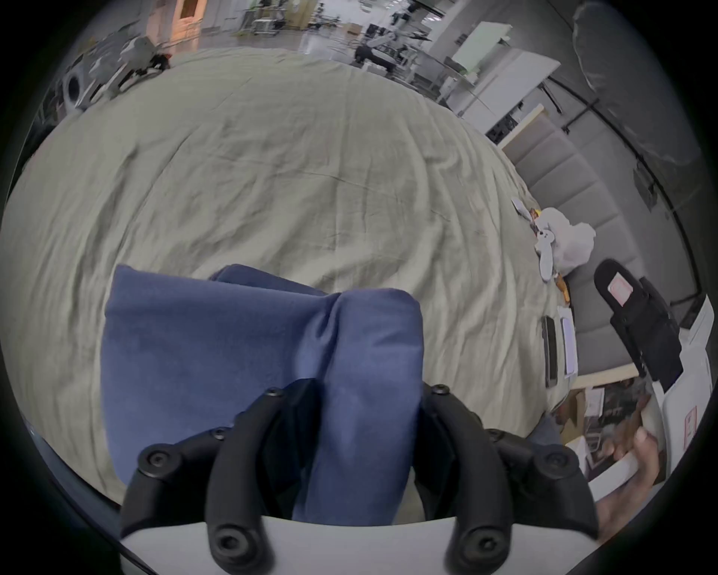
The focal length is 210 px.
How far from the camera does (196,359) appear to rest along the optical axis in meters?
0.114

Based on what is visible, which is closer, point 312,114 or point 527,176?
point 312,114

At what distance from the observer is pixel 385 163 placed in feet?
0.911

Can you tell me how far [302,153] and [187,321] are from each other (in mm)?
220

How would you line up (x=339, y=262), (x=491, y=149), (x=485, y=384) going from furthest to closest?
(x=491, y=149)
(x=485, y=384)
(x=339, y=262)

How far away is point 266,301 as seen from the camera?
0.436ft

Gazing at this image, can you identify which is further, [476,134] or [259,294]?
[476,134]

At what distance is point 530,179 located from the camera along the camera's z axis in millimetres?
666

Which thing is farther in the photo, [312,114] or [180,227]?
[312,114]

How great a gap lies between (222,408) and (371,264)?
17.7cm

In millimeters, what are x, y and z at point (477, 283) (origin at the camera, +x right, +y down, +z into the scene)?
(169, -7, 274)

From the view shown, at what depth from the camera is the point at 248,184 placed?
6.94 inches

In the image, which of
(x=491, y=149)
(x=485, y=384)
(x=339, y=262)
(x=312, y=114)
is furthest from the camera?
(x=491, y=149)

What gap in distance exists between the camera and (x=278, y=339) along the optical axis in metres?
0.134

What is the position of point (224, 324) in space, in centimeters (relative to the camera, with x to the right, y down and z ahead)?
(-9.0, 2.5, 12.2)

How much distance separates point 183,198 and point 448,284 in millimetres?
303

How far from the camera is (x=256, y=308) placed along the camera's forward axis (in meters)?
0.130

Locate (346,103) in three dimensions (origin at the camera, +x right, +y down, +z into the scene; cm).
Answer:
(-2.5, -36.9, 31.9)

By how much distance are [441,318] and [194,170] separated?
313 millimetres

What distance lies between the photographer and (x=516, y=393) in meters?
0.247

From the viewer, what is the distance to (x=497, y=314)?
0.274 meters

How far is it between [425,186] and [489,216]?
7.09 inches

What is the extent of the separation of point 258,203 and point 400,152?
0.261m
